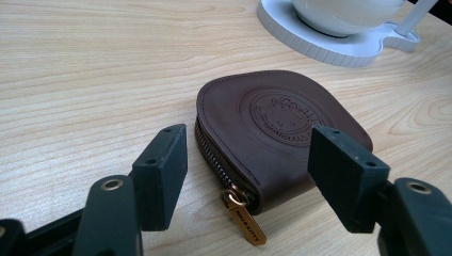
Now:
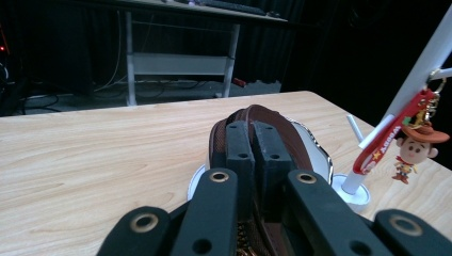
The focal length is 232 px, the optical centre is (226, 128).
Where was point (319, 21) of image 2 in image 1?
out of view
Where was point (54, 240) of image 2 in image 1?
[152, 13]
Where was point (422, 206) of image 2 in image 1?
out of view
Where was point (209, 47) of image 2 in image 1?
out of view
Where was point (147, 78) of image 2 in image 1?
out of view
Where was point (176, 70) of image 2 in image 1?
out of view
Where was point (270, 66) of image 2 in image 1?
out of view
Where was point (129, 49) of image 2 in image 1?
out of view
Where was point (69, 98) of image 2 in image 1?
out of view
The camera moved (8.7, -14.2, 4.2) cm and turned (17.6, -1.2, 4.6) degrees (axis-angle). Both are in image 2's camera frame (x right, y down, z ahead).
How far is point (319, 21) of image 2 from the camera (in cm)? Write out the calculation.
Same point in image 1: out of view, so can't triangulate
Depth ≈ 139.2 cm
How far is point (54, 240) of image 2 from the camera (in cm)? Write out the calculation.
Same point in image 1: (152, 13)
Lens distortion: small
Without the rotation = (152, 13) rotated by (-17.6, 1.2, -4.6) degrees = (158, 98)
Parallax in y = 98 − 240 = -142 px
Pixels from centre = 98 − 128 = -30 px
Depth = (focal length × move down − pixels from centre × move ahead) ÷ parallax = (232 × (-14.2) − (-30) × 4.2) ÷ (-142) = (-3294.4 − (-126)) ÷ (-142) = -3168.4 ÷ (-142) = 22.3 cm
